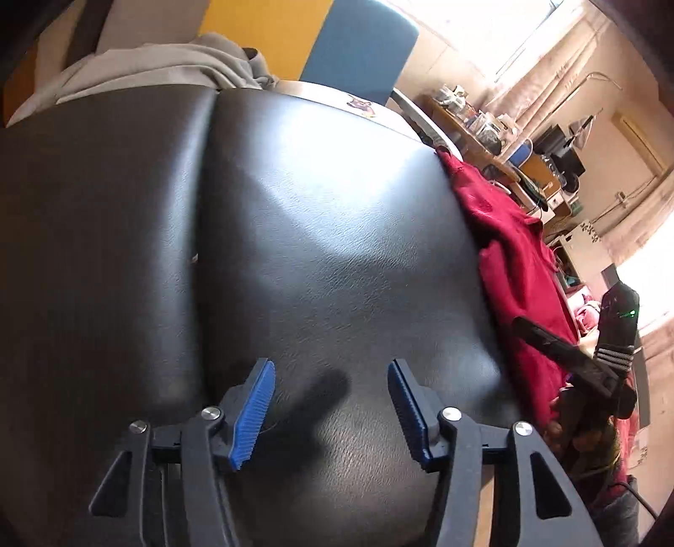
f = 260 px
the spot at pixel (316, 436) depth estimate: 0.119 metres
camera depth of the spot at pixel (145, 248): 0.113 metres
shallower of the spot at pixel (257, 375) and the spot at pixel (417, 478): The spot at pixel (257, 375)
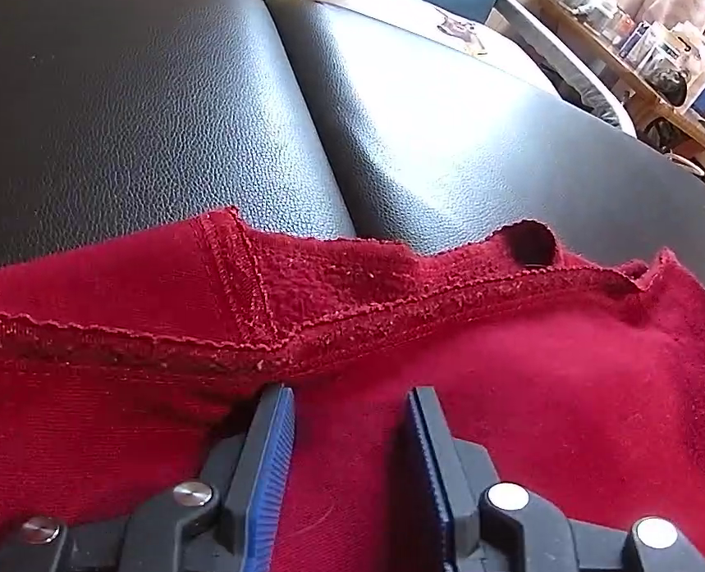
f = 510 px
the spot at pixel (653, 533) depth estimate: 0.067 metres
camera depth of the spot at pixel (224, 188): 0.194 metres
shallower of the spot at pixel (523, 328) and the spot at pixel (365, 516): The spot at pixel (365, 516)
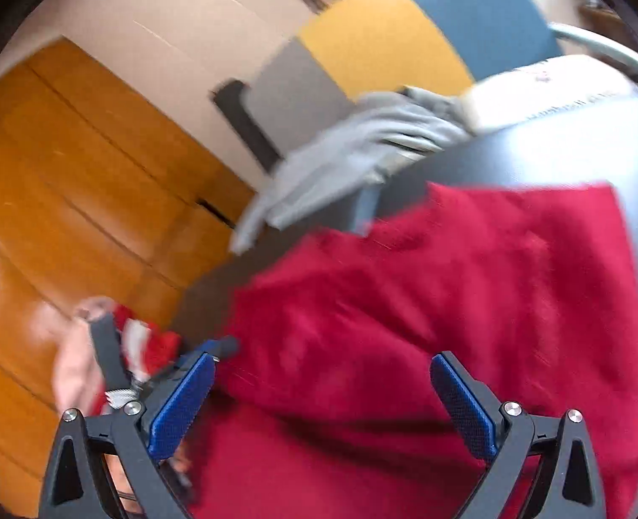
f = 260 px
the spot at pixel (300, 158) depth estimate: 0.773 metres
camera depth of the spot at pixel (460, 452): 0.096 metres
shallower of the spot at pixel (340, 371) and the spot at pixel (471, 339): The spot at pixel (471, 339)
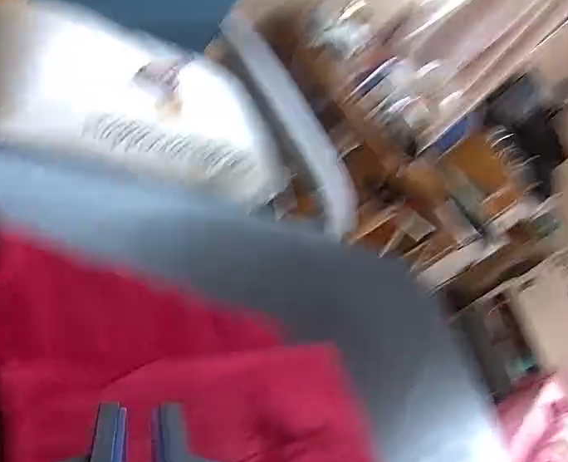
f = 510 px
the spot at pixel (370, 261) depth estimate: 0.687 metres
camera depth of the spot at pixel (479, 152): 2.036 metres
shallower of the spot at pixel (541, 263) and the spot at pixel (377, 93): The spot at pixel (377, 93)
